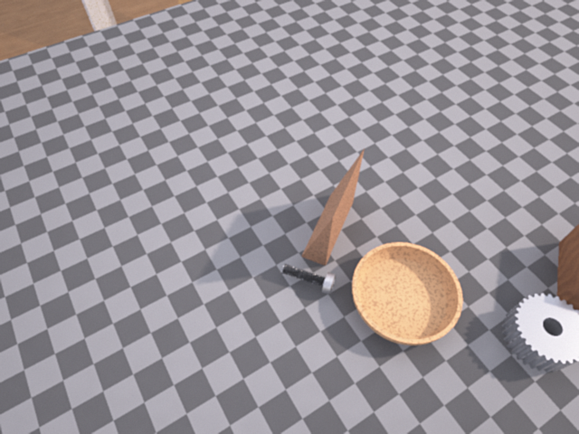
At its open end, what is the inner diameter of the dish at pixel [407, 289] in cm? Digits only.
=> 7
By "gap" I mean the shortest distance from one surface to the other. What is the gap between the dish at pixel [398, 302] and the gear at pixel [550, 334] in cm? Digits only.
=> 3
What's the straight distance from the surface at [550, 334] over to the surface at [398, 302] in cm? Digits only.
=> 10
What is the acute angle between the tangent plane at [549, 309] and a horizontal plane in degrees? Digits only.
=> 0
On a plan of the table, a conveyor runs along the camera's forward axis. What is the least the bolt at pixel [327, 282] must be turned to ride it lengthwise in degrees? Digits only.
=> 70
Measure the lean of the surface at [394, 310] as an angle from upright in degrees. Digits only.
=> 90
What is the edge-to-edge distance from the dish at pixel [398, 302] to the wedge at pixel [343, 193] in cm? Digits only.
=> 2
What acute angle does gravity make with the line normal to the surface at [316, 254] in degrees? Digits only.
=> 90
